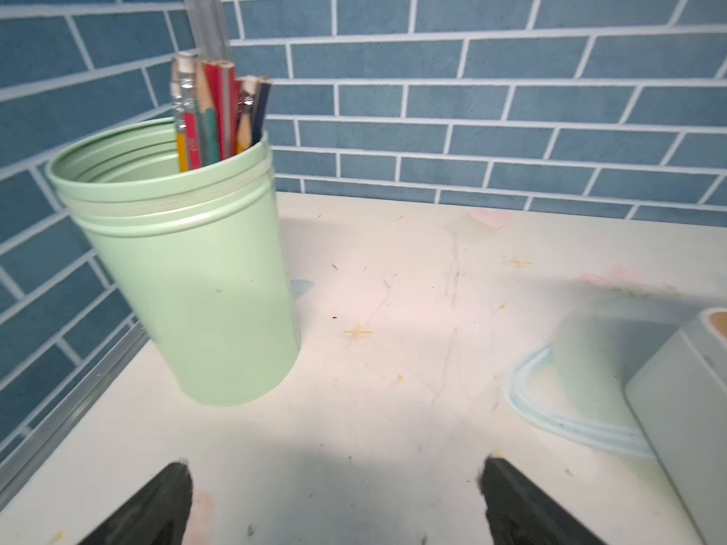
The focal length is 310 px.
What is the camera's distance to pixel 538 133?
412mm

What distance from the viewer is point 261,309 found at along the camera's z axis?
18.7 centimetres

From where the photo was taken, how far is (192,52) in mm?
395

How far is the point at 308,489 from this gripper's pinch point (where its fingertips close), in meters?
0.109

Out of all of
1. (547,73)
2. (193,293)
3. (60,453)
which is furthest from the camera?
(547,73)

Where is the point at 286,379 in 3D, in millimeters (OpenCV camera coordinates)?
(-61, 79, 230)

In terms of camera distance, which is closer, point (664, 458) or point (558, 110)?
point (664, 458)

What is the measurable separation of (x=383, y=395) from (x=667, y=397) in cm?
17.0

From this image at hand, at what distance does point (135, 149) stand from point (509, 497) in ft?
0.821

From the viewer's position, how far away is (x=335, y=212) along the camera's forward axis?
42.4cm

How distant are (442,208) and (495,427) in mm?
286

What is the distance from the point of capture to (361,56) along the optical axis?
0.404 m

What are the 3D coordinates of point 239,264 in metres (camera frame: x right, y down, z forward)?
(-0.068, -0.004, 0.161)

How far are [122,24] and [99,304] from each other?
27.0 centimetres

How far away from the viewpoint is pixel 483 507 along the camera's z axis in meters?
0.173

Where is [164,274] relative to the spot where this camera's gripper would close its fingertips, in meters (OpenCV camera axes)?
(-0.091, -0.055, 0.053)

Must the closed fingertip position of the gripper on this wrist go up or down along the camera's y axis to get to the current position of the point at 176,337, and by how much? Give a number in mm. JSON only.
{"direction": "up", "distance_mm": 20}

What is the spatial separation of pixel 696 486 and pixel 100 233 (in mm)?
325

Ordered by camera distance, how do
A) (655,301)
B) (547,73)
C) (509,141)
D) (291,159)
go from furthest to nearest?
1. (291,159)
2. (509,141)
3. (547,73)
4. (655,301)

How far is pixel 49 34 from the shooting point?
0.815 feet

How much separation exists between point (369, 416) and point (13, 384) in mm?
297

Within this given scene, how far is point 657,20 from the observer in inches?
13.44

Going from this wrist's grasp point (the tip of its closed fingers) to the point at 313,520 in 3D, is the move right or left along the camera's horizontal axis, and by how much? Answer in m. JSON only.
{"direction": "left", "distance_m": 0.020}

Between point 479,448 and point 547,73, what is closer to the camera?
point 479,448

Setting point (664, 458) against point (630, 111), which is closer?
point (664, 458)

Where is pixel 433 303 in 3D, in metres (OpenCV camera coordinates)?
(0.065, 0.029, 0.298)

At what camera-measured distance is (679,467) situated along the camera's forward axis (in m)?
0.183
